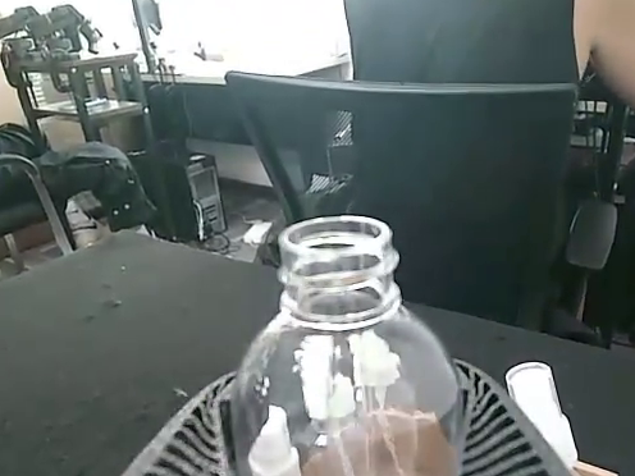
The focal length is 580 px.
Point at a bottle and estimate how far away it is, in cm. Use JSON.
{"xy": [362, 379], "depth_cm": 11.0}
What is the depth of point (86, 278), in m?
0.610
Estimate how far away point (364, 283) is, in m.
0.109
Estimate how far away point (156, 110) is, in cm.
229.3
